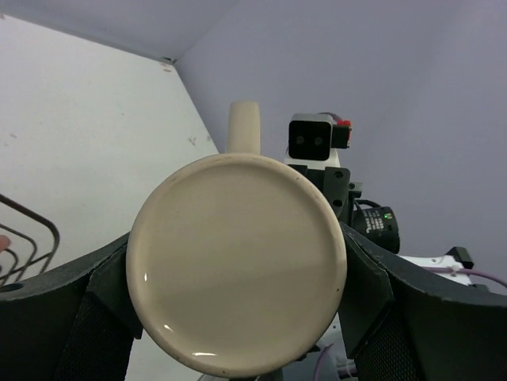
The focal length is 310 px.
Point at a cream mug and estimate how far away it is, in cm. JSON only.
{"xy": [236, 262], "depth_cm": 9.8}
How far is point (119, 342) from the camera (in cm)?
10.4
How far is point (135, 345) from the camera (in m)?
0.45
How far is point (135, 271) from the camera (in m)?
0.10
